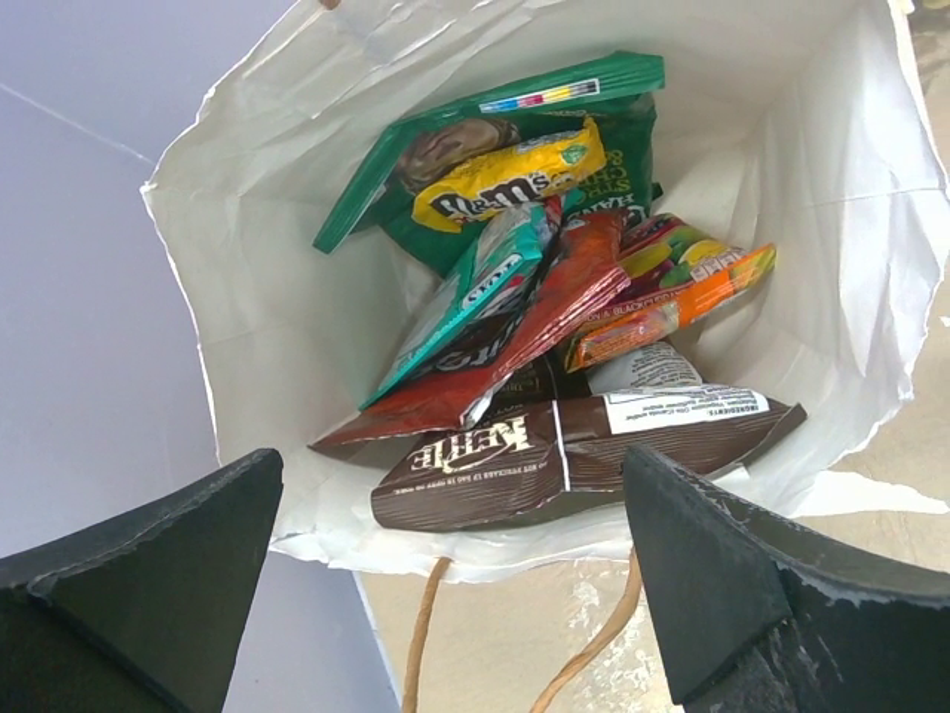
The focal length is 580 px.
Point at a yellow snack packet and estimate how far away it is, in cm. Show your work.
Pixel: (536, 170)
Opposite edges: (413, 215), (601, 142)
Span in pixels = sqrt((601 - 413)^2 + (215 - 142)^2) = 202 px
Physical span ≈ 12.4 cm
Distance from the camera = focal length * physical span / span in pixels = 580 * 12.4 / 202 = 35.6 cm
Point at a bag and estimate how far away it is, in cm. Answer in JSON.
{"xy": [793, 144], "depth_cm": 27.1}
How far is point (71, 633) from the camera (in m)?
0.07
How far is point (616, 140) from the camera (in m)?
0.36
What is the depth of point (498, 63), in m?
0.25
